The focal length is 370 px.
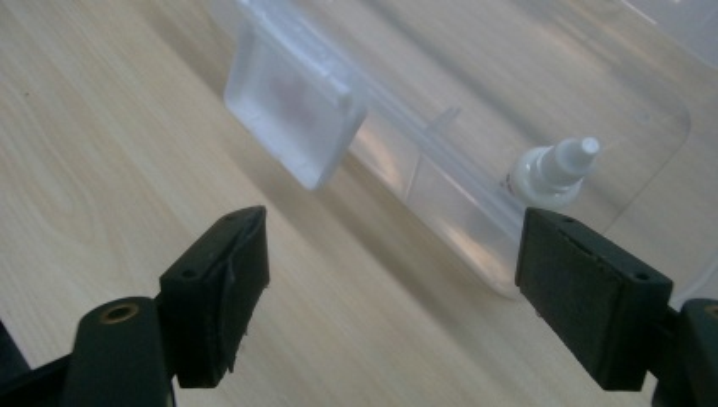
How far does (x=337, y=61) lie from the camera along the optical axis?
5.22 inches

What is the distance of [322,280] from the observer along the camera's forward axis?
0.21m

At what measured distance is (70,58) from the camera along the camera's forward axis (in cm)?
25.5

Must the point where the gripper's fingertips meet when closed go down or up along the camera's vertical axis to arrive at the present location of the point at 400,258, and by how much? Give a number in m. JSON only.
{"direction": "down", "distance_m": 0.025}

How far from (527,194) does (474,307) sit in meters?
0.07

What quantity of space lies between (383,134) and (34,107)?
235mm

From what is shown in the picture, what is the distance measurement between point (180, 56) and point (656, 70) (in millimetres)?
320

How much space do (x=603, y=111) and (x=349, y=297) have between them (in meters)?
0.20

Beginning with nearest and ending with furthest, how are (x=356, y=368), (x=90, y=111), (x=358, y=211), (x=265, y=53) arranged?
1. (x=265, y=53)
2. (x=356, y=368)
3. (x=358, y=211)
4. (x=90, y=111)

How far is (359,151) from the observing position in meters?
0.23

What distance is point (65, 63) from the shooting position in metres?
0.25

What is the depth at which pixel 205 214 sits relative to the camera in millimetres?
221

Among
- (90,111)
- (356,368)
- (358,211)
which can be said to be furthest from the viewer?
(90,111)

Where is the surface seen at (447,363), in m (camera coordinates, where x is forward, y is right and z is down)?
(0.198, 0.048, 0.087)

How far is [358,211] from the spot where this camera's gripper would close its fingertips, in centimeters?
10.8

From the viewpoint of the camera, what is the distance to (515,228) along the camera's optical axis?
0.21 metres

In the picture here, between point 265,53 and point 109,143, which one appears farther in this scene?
point 109,143

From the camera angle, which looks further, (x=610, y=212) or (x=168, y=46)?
(x=168, y=46)

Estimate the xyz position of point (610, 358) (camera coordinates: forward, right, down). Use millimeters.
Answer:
(70, 48, 30)

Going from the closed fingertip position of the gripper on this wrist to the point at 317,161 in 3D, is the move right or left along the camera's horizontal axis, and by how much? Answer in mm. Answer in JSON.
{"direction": "left", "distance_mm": 27}

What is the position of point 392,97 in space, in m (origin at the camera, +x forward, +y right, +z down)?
(0.239, 0.022, -0.069)

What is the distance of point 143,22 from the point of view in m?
0.26

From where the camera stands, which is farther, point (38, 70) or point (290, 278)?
point (38, 70)

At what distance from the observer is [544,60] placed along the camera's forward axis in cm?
24.4

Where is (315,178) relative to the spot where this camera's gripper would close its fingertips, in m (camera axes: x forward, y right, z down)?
(0.052, -0.028, -0.017)

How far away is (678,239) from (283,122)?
233 millimetres

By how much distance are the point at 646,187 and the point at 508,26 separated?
13.6 centimetres
